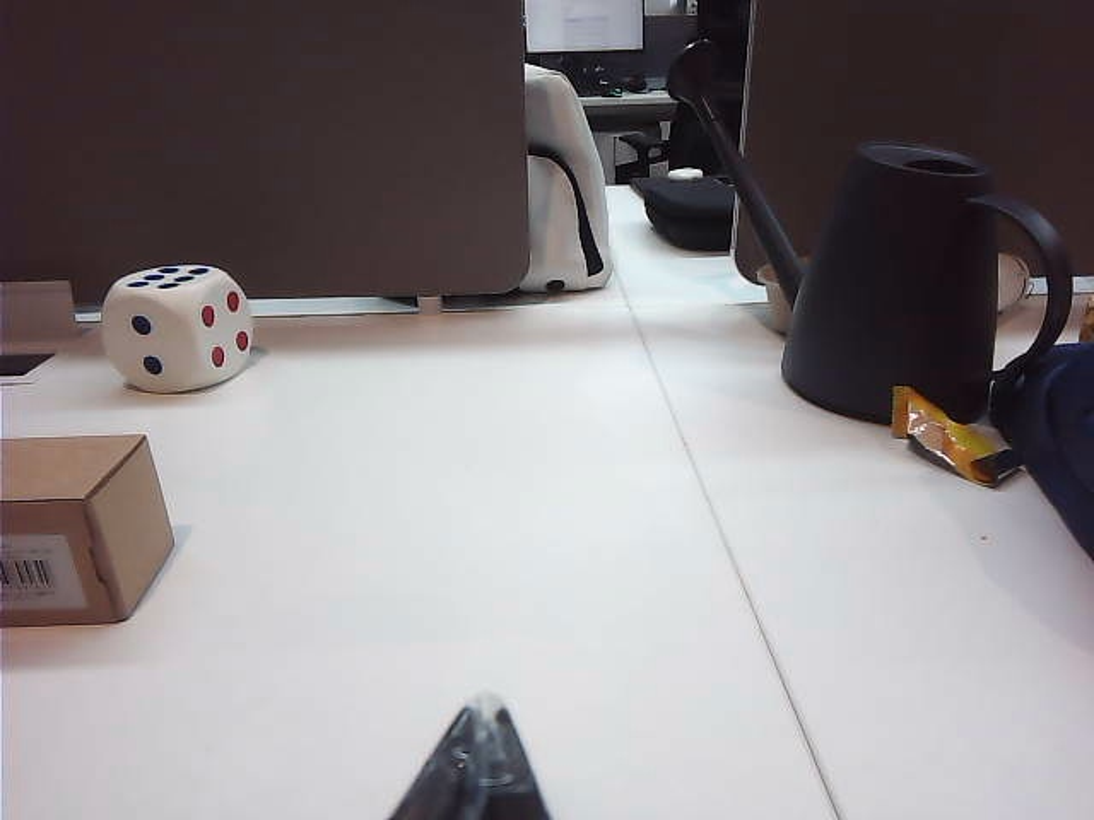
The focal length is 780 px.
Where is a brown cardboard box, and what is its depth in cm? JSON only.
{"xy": [86, 528], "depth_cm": 34.3}
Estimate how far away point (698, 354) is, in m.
0.659
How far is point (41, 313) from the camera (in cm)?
70.9
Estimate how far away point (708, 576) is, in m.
0.387
